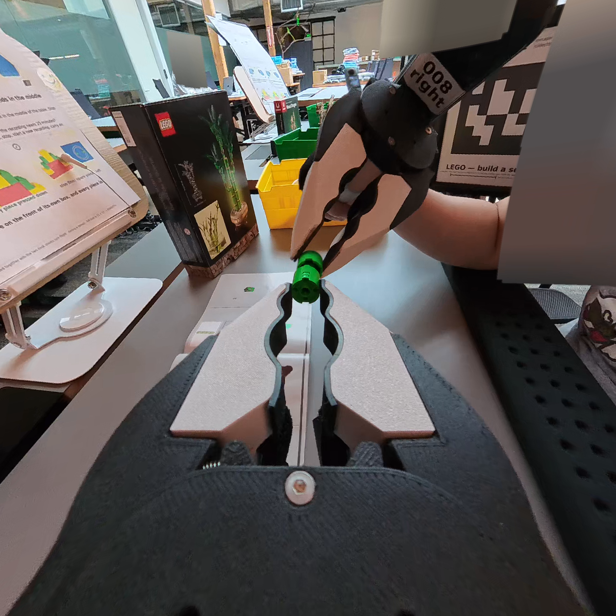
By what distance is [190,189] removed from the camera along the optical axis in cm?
40.2

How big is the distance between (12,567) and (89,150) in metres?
0.46

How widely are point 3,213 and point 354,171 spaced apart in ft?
1.19

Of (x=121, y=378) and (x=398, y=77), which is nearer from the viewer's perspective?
(x=398, y=77)

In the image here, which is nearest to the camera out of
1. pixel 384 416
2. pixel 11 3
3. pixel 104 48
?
pixel 384 416

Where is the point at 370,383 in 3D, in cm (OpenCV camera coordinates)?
(1.8, 2.2, 7.6)

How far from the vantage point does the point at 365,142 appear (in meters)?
0.19

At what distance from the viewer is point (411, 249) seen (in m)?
0.52

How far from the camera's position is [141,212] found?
417mm

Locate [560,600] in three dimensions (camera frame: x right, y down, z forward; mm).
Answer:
(39, 46, 40)

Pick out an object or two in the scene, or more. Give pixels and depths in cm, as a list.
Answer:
- green bin (293, 143): 78.4 cm
- black set box (200, 180): 41.7 cm
- open instruction booklet (240, 296): 44.5 cm
- yellow bin (283, 196): 56.3 cm
- white stand (123, 321): 41.2 cm

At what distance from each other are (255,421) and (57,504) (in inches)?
12.35

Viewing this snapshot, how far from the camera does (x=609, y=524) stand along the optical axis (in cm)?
18.8

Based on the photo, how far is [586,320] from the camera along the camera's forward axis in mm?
296

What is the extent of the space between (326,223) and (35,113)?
0.48 m

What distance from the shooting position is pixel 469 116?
57.1 centimetres

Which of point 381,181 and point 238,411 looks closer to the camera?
point 238,411

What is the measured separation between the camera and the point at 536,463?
0.749ft
